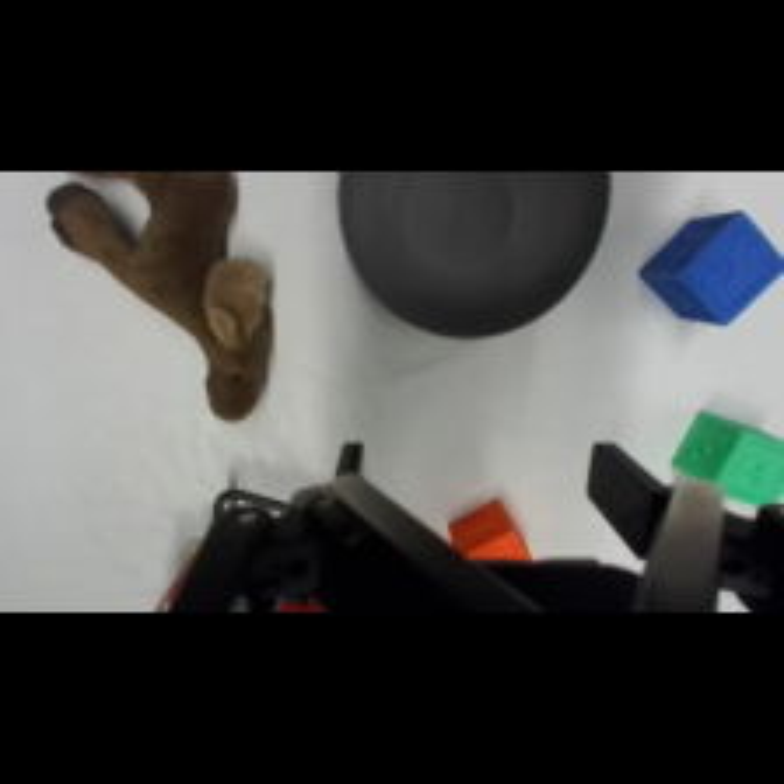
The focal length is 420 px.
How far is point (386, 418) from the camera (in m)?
0.373
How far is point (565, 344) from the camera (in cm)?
35.8
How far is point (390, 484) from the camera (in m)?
0.388
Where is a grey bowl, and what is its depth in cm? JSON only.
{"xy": [474, 246], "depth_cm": 33.2}
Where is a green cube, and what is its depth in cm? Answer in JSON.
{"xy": [736, 460], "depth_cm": 33.3}
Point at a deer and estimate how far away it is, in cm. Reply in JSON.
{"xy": [190, 267], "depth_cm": 29.4}
